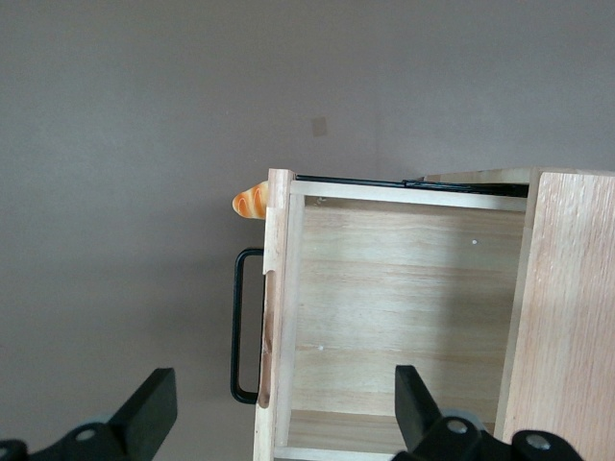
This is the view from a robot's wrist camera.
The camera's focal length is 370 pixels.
Please determine how far apart the spot at (189, 63) and the spot at (36, 237) are. (Unit: meters) 0.397m
distance the spot at (376, 101) and the spot at (474, 191)
(Unit: meters) 0.294m
Compute the norm of the vector from the spot at (576, 234) to the spot at (548, 318). (Unit: meters) 0.072m
